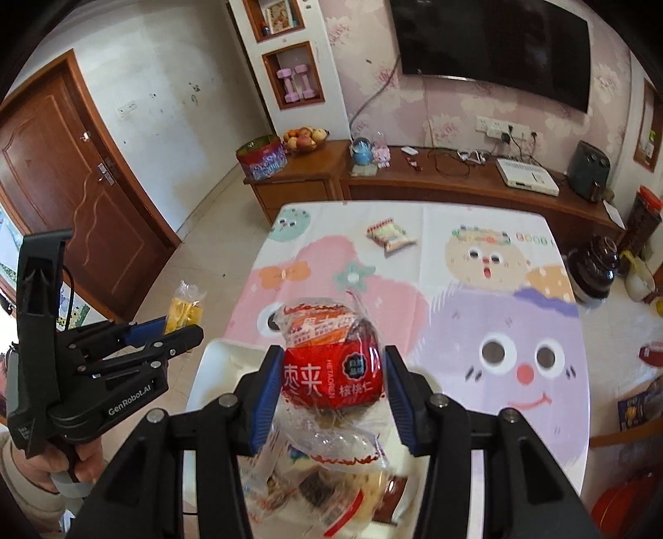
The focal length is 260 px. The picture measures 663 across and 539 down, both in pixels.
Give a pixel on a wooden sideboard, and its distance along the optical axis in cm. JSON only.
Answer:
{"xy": [435, 178], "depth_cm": 106.1}

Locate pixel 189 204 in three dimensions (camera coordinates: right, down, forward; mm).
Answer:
(-1278, -732, 1936)

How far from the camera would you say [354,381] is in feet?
0.355

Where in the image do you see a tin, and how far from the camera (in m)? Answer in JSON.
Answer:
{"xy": [260, 159], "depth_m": 1.059}

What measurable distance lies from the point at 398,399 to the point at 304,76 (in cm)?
152.7

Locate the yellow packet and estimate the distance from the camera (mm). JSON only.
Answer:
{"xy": [184, 311], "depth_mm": 185}

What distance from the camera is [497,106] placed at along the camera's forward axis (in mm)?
871

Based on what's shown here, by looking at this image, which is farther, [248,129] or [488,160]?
[248,129]

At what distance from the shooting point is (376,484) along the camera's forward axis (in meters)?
0.228

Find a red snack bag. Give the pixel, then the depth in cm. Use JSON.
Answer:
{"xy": [331, 365], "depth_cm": 10.9}

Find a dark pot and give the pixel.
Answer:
[592, 267]

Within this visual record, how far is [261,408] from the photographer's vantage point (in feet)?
0.263

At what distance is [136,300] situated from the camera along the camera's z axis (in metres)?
1.592

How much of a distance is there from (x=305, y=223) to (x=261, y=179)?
76.5 cm

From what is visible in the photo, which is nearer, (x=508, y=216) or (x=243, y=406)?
(x=243, y=406)

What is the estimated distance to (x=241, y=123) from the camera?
2.244 meters

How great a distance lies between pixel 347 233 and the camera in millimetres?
514

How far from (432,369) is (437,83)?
135.8cm

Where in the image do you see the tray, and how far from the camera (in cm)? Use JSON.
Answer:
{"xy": [216, 356], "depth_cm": 33.5}

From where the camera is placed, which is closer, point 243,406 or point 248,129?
point 243,406

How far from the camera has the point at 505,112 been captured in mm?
872

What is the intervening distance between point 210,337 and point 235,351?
3.486 ft

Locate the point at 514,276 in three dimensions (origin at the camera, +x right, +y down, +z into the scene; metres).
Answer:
(0.328, -0.016, 0.371)
